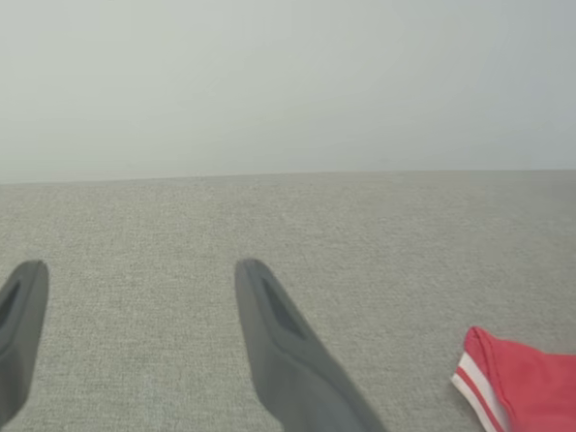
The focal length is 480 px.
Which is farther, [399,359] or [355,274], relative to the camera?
[355,274]

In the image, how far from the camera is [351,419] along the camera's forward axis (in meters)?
0.068

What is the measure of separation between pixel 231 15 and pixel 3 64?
31.6 cm

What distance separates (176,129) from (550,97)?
0.508 metres

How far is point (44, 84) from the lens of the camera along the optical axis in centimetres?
61.0

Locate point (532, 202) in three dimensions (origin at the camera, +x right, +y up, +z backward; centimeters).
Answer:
(20.1, 1.0, -46.2)

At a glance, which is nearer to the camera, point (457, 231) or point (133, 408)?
point (133, 408)

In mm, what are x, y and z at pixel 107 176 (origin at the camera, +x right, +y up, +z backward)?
(-269, 62, -687)

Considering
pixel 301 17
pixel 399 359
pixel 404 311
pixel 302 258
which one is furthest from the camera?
pixel 301 17

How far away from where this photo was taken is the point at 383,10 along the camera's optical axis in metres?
0.646

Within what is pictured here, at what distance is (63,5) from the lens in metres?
0.568

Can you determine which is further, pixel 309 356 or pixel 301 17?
pixel 301 17

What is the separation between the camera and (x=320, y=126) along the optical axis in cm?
70.7

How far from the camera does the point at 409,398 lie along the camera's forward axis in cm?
25.1

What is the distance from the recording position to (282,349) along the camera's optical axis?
7.9 cm

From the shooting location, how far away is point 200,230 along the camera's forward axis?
378mm

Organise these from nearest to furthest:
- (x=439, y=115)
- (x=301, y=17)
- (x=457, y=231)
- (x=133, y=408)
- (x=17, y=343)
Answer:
(x=17, y=343), (x=133, y=408), (x=457, y=231), (x=301, y=17), (x=439, y=115)

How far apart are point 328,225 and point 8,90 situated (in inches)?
19.79

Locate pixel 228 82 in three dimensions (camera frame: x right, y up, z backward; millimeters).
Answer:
(-80, 181, -654)

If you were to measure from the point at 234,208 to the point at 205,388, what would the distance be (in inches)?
8.06

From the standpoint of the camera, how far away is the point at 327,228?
393mm

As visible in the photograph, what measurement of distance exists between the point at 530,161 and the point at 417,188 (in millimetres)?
390

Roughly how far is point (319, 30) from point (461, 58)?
0.623ft
